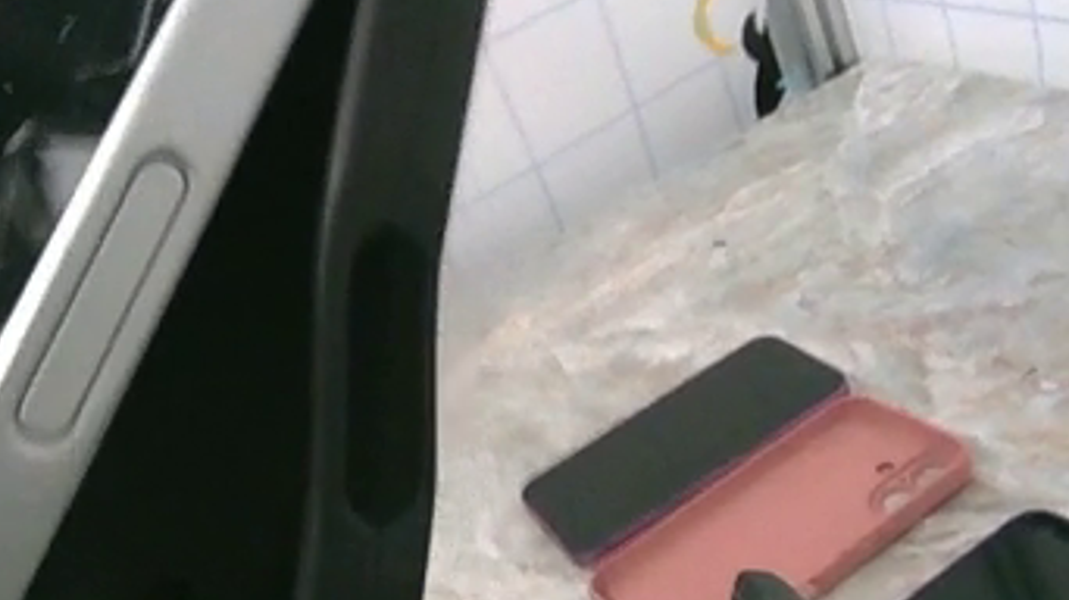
> Laying a cloth over one half of the frame, right or left, which half leaves the part of the pink case seen at (804, 542) covered?
Right
> If this photo were cropped to just its left half, would most of the pink case seen at (804, 542) survive the crop?
No
